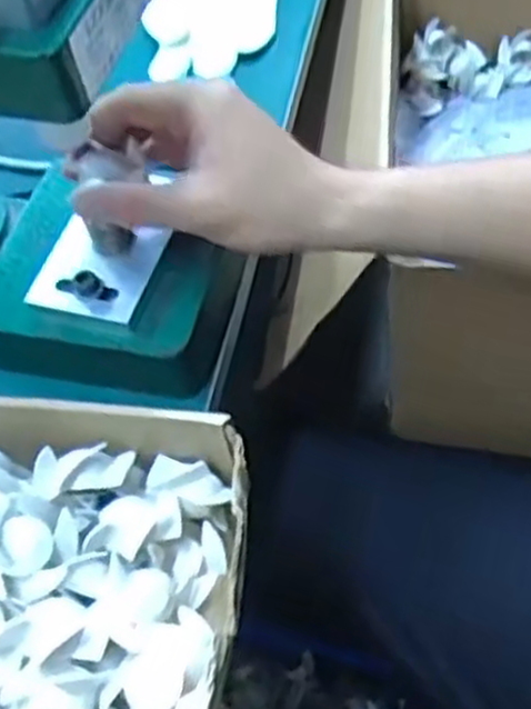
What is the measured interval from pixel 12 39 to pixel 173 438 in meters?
0.184

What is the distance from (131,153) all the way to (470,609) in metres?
0.341

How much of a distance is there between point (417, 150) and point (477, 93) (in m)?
0.103

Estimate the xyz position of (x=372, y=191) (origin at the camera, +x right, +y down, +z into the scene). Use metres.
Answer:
(0.055, -0.083, 0.425)

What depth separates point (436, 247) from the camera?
0.426 metres

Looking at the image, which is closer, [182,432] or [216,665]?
[216,665]

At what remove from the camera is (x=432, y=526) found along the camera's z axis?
21.28 inches

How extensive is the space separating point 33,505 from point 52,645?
0.202 ft

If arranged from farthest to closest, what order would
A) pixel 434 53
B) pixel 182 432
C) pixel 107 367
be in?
pixel 434 53
pixel 107 367
pixel 182 432

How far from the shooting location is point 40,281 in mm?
474

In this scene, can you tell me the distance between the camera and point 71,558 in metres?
0.390

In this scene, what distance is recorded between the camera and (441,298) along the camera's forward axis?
1.607ft

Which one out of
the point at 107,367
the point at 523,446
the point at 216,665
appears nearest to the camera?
the point at 216,665

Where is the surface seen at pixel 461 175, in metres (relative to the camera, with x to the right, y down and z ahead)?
(0.100, -0.091, 0.418)

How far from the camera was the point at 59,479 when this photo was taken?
1.327 ft

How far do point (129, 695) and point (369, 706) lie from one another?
24.14 inches

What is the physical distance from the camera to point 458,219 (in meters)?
0.417

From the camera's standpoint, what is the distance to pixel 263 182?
418 mm

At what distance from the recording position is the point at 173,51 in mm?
628

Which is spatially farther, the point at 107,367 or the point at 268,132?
the point at 107,367

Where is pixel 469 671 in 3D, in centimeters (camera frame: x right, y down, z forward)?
(13.0, 20.0, 53.9)

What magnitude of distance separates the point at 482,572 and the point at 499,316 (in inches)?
6.50
